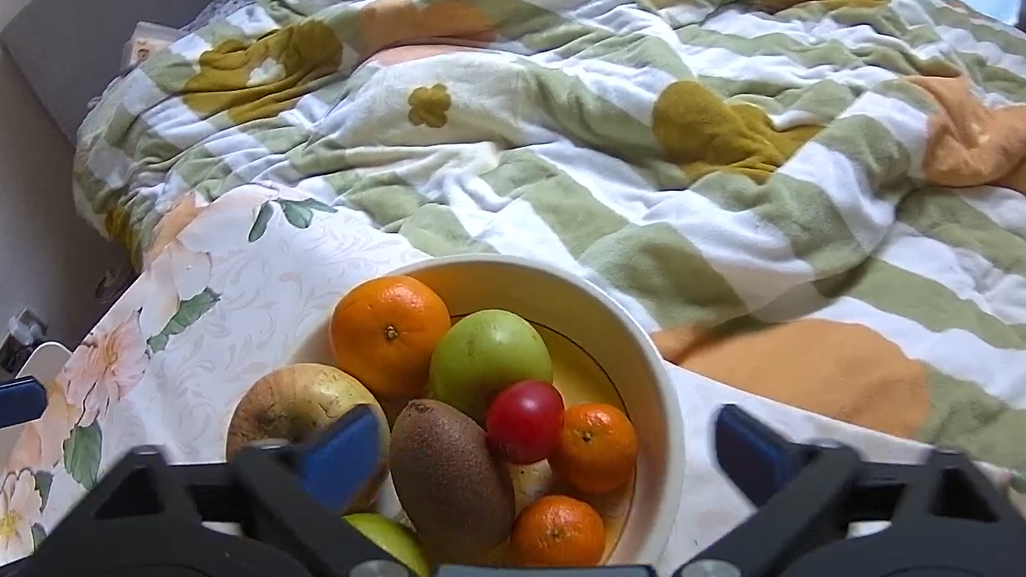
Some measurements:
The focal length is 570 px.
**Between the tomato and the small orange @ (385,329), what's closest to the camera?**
The tomato.

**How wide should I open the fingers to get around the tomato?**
Around 1.1 in.

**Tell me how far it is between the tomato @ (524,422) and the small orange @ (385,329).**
Around 3.2 in.

